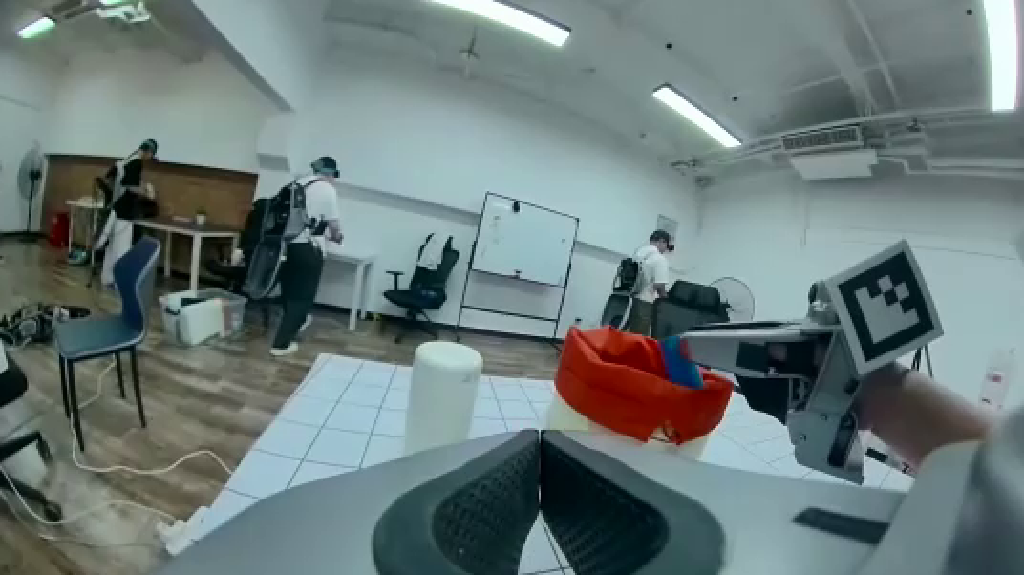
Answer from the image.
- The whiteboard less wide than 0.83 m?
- No
